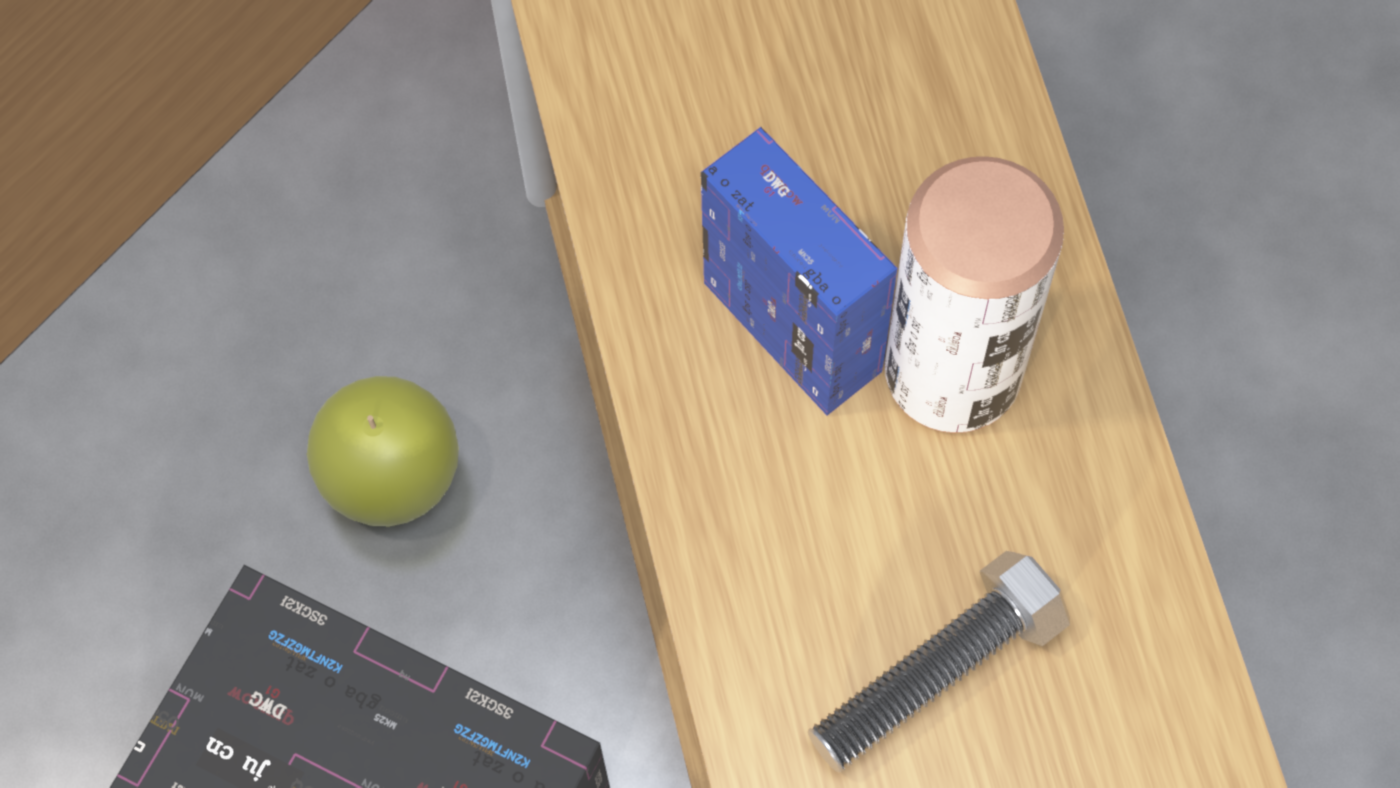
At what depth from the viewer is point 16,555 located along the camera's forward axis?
1113 millimetres

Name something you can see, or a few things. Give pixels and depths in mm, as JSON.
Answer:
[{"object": "box", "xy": [795, 270], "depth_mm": 837}, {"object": "bolt", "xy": [947, 657], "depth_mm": 860}]

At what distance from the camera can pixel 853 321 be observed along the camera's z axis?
0.850 m

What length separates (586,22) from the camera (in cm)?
98.7

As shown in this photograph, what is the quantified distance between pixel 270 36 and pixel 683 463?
137.6cm

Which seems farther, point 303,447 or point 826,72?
point 303,447

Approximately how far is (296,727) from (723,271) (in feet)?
0.867

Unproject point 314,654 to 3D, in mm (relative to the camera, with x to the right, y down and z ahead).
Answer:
(-160, 108, 994)

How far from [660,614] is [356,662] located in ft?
0.521

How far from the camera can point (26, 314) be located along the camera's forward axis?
2088 mm

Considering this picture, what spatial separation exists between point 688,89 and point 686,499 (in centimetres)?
17.7

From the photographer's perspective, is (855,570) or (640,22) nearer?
(855,570)

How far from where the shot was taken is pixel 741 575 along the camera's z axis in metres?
0.898

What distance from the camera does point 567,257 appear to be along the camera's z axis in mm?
1158

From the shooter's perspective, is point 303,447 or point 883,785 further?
point 303,447

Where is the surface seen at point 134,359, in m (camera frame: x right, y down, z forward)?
(-0.272, -0.017, 1.149)

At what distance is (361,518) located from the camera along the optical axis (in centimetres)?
108.2

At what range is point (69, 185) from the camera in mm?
2134
